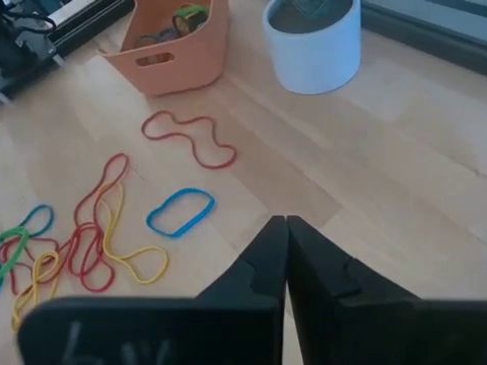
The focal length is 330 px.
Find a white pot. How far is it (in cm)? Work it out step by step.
Location: (315, 46)
Endpoints: (267, 47), (360, 47)
Apparent size = 360 − 267 = 93 px
Actual size ≈ 9.4 cm
Distance = focal length × actual size ÷ apparent size = 330 × 9.4 ÷ 93 = 33.4 cm
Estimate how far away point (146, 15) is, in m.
0.491
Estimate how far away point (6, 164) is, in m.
0.443
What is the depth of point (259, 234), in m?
0.090
